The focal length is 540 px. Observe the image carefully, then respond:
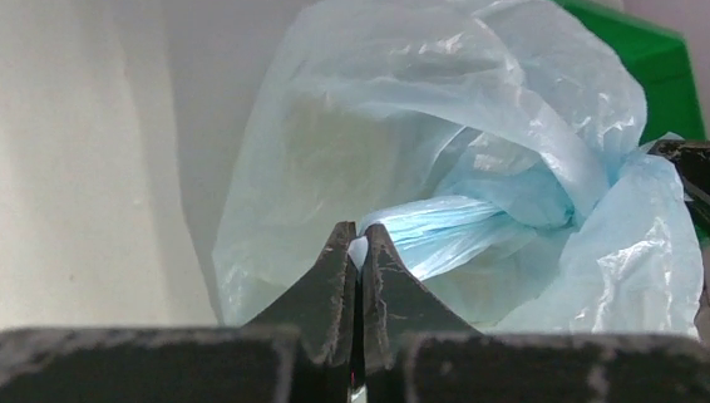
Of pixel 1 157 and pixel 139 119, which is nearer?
pixel 1 157

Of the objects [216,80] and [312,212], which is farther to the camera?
[216,80]

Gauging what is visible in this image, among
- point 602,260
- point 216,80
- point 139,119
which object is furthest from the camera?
point 216,80

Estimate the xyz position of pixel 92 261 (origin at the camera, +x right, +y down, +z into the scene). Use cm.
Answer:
(-9.8, 2.2, 20.5)

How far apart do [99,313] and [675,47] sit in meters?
0.693

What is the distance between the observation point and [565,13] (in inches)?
9.03

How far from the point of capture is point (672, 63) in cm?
64.5

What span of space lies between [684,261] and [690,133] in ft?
1.829

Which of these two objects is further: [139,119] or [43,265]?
[139,119]

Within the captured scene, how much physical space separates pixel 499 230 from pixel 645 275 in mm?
50

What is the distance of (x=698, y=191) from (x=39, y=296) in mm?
346

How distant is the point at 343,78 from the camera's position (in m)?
0.198

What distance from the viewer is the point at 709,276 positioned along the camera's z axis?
0.751m

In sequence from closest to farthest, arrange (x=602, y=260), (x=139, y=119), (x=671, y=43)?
(x=602, y=260), (x=139, y=119), (x=671, y=43)

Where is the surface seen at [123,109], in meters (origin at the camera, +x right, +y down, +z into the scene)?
(-0.094, -0.038, 0.220)

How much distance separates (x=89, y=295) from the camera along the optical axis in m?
0.203

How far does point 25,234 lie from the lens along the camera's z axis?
0.628 ft

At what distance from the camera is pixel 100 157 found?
0.695 ft

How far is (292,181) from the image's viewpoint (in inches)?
8.42

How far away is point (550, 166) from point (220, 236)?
0.141 m

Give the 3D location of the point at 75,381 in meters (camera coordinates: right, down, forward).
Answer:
(-0.017, 0.011, 0.034)

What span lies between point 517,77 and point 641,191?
6.1 centimetres

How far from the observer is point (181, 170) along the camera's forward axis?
0.769ft
